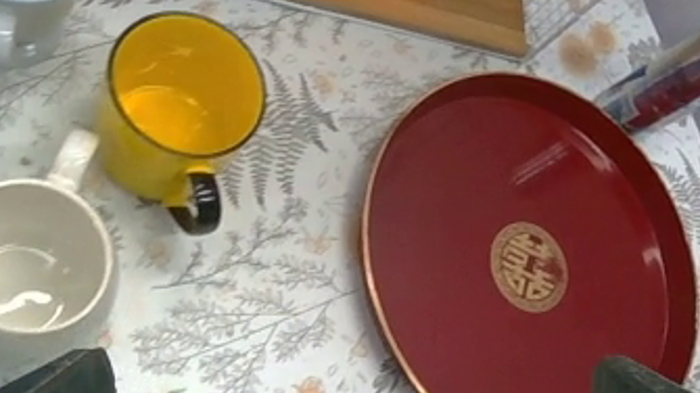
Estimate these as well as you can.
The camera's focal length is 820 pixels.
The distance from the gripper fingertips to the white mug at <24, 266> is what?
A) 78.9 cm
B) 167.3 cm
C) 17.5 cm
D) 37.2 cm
D
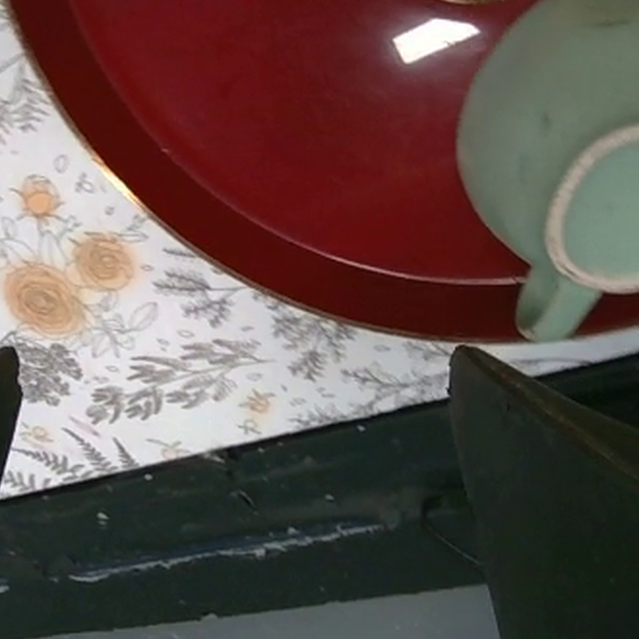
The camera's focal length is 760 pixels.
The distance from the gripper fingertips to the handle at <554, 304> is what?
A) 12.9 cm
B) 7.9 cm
A
